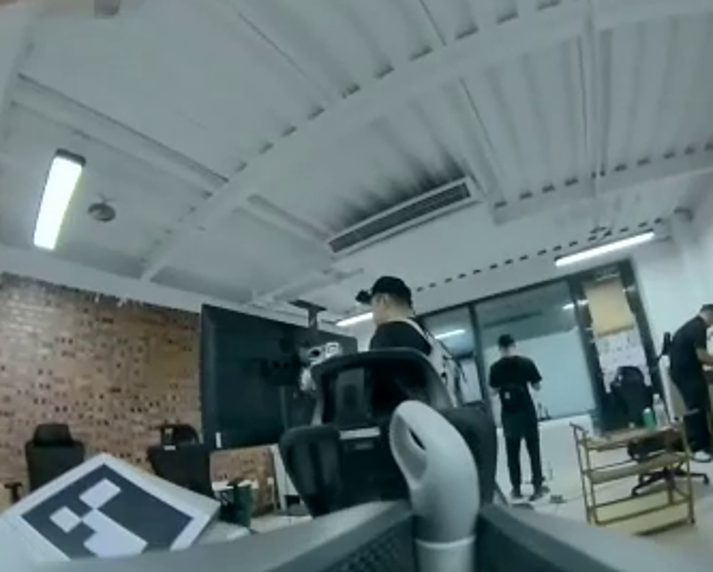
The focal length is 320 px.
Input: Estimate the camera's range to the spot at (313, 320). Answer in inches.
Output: about 81.5 inches
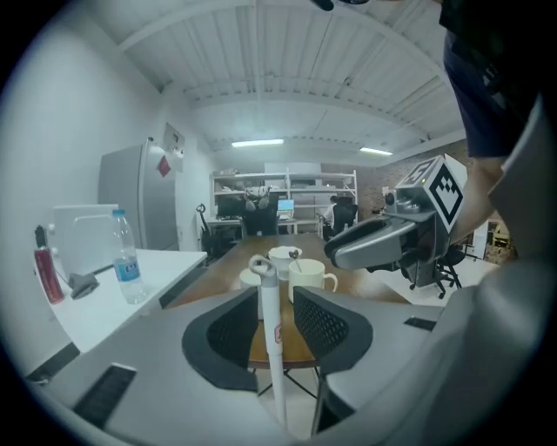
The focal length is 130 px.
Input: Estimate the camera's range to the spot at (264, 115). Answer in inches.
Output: about 93.0 inches
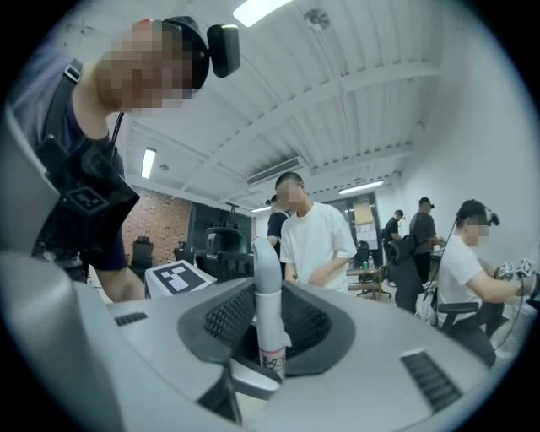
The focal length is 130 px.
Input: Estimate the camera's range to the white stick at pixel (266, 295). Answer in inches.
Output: about 3.5 inches
